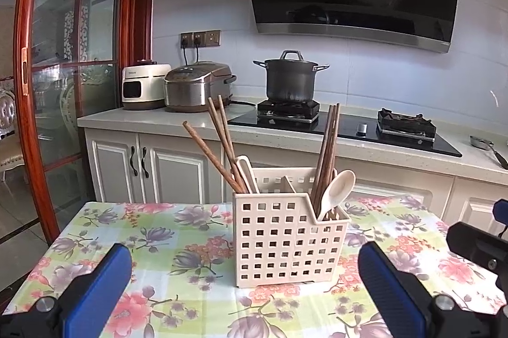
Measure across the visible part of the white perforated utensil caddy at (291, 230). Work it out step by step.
Real span: about 15.9 cm
Edge pixels: (288, 168), (294, 281)
Span in pixels = sqrt((294 - 288)^2 + (281 - 168)^2) = 113 px
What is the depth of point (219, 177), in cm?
94.8
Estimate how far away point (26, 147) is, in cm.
98.2
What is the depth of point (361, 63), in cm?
114.0
